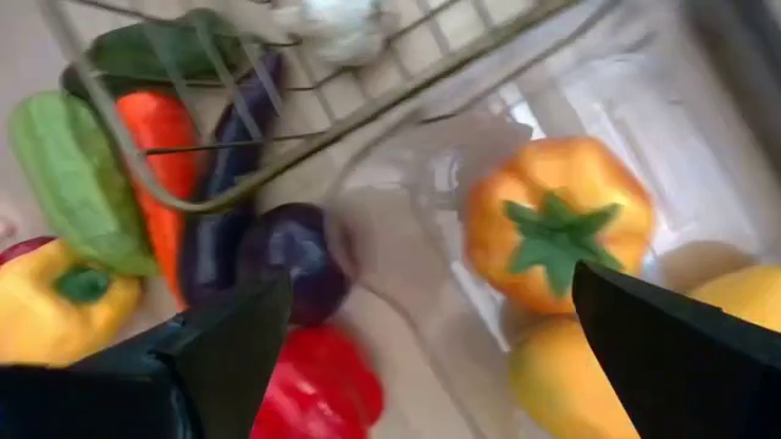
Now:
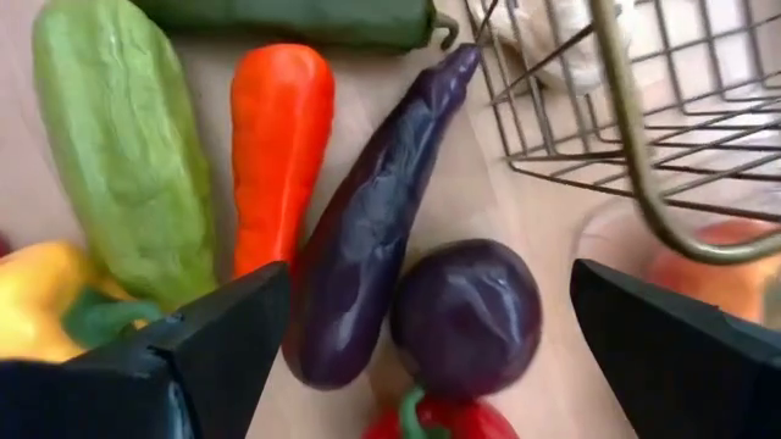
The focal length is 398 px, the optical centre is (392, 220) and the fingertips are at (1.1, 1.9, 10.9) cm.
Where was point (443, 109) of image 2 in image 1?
[252, 111]
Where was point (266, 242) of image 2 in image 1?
[159, 225]
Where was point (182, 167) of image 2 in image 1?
[94, 188]
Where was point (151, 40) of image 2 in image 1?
[63, 114]
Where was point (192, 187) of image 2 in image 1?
[103, 199]
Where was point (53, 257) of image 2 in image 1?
[46, 250]
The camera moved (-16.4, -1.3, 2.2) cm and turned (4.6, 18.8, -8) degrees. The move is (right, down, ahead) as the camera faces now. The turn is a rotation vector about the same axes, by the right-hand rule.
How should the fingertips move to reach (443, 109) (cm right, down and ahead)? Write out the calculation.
In image 1: (252, 111)
Lens distortion: small
Without the rotation = (252, 111) rotated by (-4.6, -18.8, 8) degrees = (104, 96)
Shift in x = 104 - 443 = -339 px
Pixels from centre = 104 - 392 = -288 px
Depth = (focal length * move right - pixels from centre * move ahead) / shift = (398 * (-16.4) - (-288) * 2.2) / (-339) = (-6527.2 - (-633.6)) / (-339) = -5893.6 / (-339) = 17.4 cm
Right of the camera = (x - centre x) * depth / focal length = (443 - 392) * 17.4 / 398 = 2.2 cm
Down from the camera = (y - centre y) * depth / focal length = (109 - 220) * 17.4 / 398 = -4.9 cm
From the fingertips = (right, down, depth) - fingertips = (2.2, -4.9, 17.4) - (1.1, 1.9, 10.9) = (1.1, -6.8, 6.5) cm
If I closed now, would that point be between the fingertips? no
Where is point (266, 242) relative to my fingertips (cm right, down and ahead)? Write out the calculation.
In image 1: (159, 225)
Lens distortion: small
Without the rotation = (159, 225) rotated by (-4.6, -18.8, 8) degrees = (-68, 210)
Shift in x = -68 - 266 = -334 px
Pixels from centre = -68 - 392 = -460 px
Depth = (focal length * move right - pixels from centre * move ahead) / shift = (398 * (-16.4) - (-460) * 2.2) / (-334) = (-6527.2 - (-1012)) / (-334) = -5515.2 / (-334) = 16.5 cm
Right of the camera = (x - centre x) * depth / focal length = (266 - 392) * 16.5 / 398 = -5.2 cm
Down from the camera = (y - centre y) * depth / focal length = (242 - 220) * 16.5 / 398 = 0.9 cm
From the fingertips = (right, down, depth) - fingertips = (-5.2, 0.9, 16.5) - (1.1, 1.9, 10.9) = (-6.3, -1.0, 5.6) cm
If I closed now, would that point be between the fingertips? no
